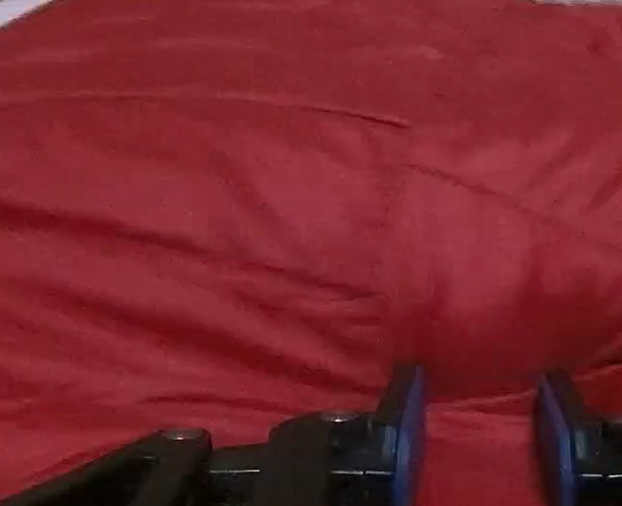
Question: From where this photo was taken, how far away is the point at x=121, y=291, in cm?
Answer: 14.5 cm

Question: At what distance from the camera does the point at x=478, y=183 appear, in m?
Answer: 0.138 m

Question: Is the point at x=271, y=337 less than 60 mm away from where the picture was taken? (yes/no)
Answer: No

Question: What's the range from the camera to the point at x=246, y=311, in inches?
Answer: 5.7 in

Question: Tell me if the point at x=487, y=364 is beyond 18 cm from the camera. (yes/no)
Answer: No

